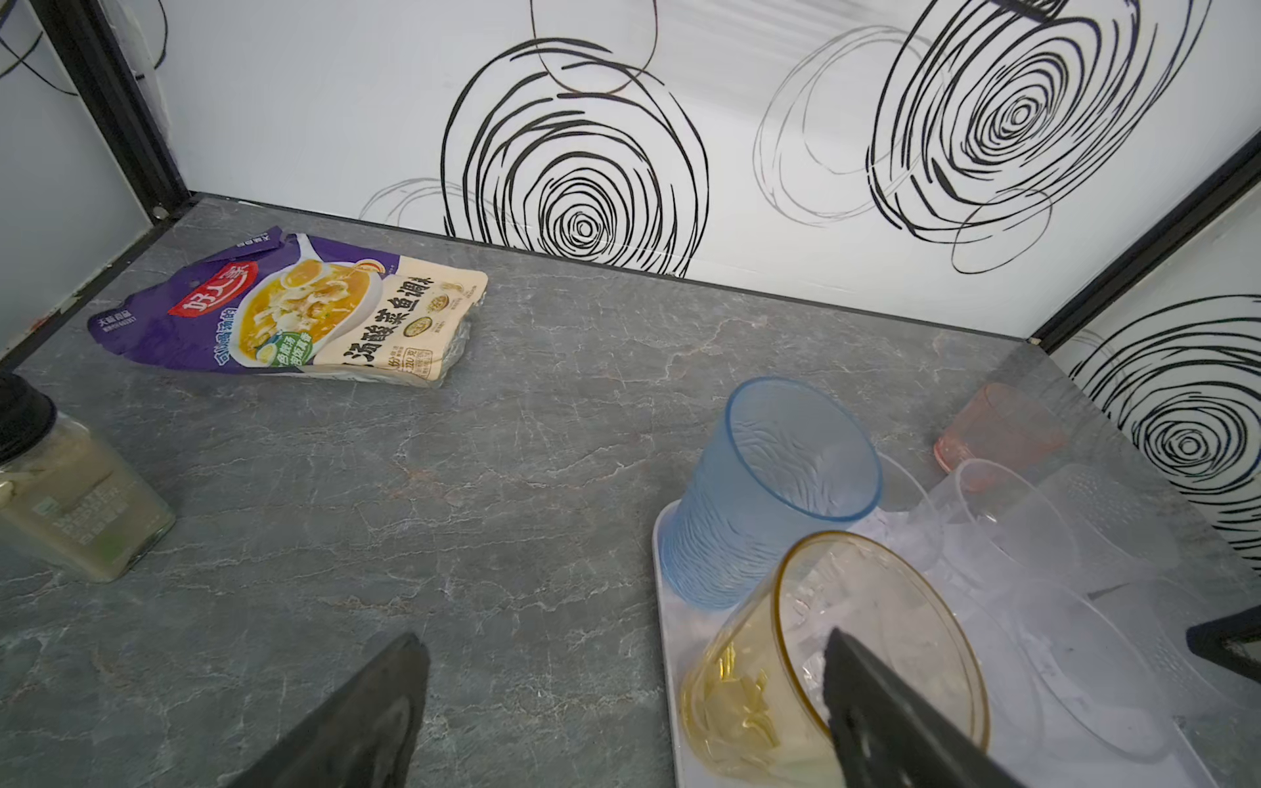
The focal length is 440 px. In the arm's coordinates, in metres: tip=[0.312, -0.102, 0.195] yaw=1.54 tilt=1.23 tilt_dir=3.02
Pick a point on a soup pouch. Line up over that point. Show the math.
Soup pouch: at (291, 305)
Where the gripper would land: (534, 759)
Offset right in the picture ≈ -0.234 m
Offset up in the picture ≈ 0.265 m
Picture right, in the arm's axes = (cos(yaw), sin(yaw)) = (cos(1.54), sin(1.54)) = (0.031, 1.000)
Picture up, in the arm's axes = (-sin(yaw), cos(yaw)) = (-1.000, 0.031)
Move = offset right * picture right + offset up * picture up = -0.234 * (0.031, 1.000) + 0.265 * (-1.000, 0.031) = (-0.272, -0.226) m
Target = tip + move = (0.312, -0.102) + (-0.272, -0.226) = (0.040, -0.328) m
Distance to move = sqrt((-0.272)^2 + (-0.226)^2) = 0.354 m
Lined up before moving (within 0.02 m)? 0.354 >= 0.02, so no
